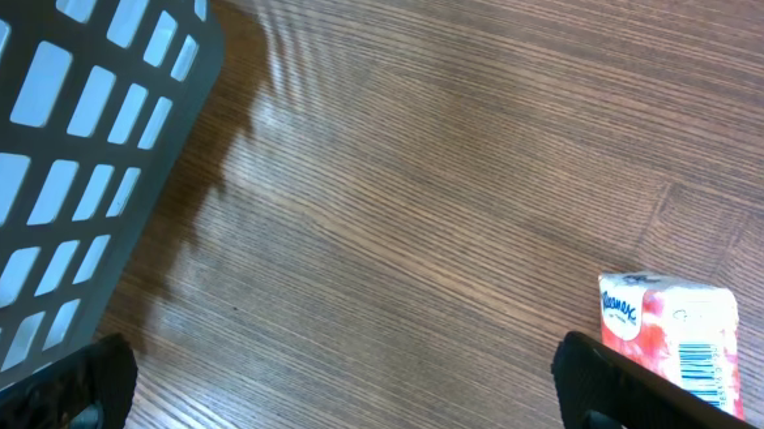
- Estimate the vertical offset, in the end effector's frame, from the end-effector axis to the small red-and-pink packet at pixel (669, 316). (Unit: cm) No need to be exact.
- Move 4 cm down.
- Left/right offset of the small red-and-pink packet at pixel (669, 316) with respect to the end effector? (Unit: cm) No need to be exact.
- Roughly 13 cm right.
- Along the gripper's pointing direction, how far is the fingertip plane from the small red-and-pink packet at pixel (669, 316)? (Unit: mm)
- Around 57 mm to go.
